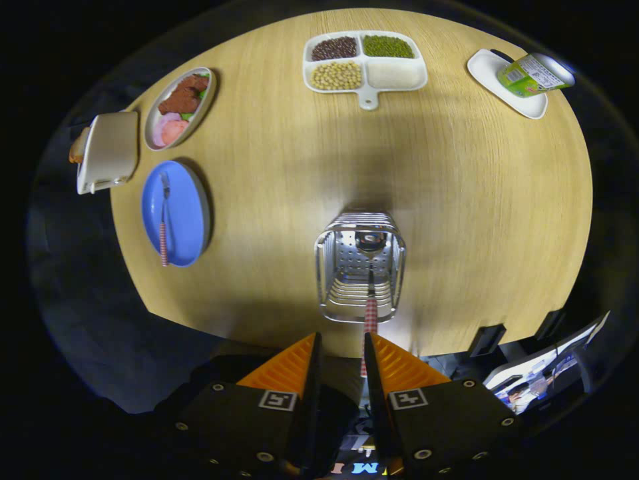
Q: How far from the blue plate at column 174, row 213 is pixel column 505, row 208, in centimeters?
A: Looks like 52.5 centimeters.
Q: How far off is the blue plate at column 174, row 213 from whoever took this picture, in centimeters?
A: Close to 34.0 centimeters.
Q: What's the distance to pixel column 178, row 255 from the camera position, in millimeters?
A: I'd say 371 millimeters.
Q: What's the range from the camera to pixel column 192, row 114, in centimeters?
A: Maybe 26.8 centimeters.
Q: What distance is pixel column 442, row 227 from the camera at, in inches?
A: 9.3 inches.
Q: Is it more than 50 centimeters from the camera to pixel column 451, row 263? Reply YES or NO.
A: NO
